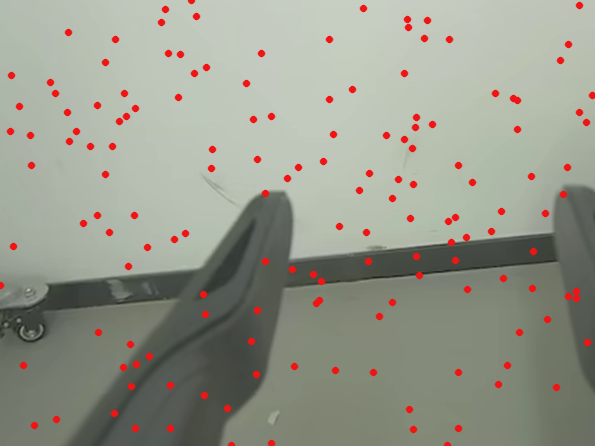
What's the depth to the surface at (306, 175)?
33.2 inches
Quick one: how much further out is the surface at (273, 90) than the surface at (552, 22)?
4.5 inches
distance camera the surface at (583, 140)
29.2 inches
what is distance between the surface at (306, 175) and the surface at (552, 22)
13.6 inches
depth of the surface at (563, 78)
27.7 inches
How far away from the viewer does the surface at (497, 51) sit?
27.7 inches
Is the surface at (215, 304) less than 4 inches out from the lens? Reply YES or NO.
YES
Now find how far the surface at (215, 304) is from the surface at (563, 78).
28.0 inches
